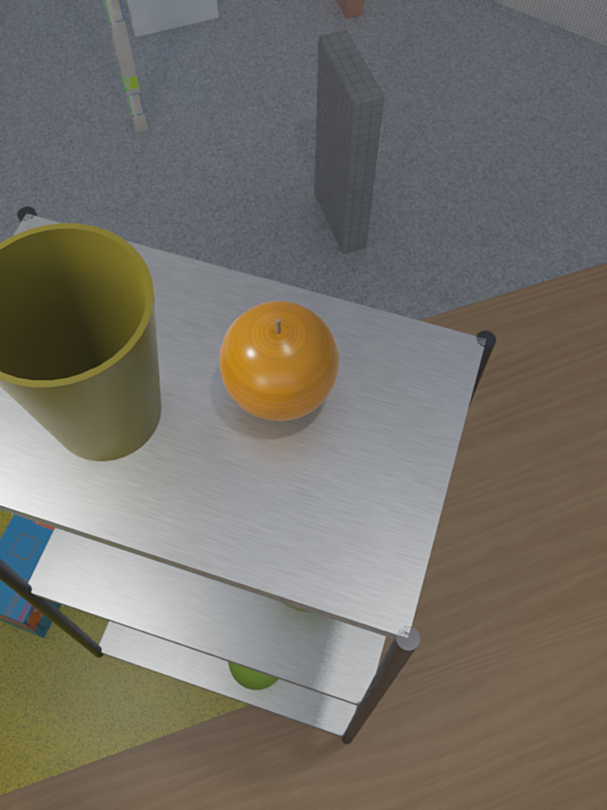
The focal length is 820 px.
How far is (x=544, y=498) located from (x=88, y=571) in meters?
0.572

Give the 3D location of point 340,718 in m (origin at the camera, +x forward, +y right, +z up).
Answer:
(0.867, 0.039, -0.333)

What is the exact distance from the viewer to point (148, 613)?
65.3cm

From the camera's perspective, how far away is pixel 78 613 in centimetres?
92.7

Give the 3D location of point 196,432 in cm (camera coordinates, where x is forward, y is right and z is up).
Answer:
(43.5, -5.7, -1.5)

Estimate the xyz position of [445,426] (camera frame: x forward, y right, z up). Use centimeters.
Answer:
(43.7, 7.6, -1.2)

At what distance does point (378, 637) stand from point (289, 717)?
0.276 meters

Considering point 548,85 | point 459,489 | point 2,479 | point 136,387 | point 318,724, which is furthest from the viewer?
point 548,85

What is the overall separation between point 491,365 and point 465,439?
0.116 m

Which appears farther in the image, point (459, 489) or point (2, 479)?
point (459, 489)

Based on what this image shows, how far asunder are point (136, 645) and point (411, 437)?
1.904ft

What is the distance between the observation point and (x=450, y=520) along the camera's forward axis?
0.980 meters

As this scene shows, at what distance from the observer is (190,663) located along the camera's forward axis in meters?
0.891

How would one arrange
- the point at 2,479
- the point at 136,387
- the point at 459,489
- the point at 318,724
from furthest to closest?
1. the point at 459,489
2. the point at 318,724
3. the point at 2,479
4. the point at 136,387

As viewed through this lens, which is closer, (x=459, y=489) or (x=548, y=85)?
(x=459, y=489)

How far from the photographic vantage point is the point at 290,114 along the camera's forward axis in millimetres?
2549

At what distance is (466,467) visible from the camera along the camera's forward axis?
1.011m

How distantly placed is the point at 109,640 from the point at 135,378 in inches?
24.49

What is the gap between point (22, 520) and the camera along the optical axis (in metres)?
0.893

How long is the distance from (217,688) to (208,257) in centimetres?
160.0

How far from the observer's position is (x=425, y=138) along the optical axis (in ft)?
8.221

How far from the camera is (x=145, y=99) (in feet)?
8.448
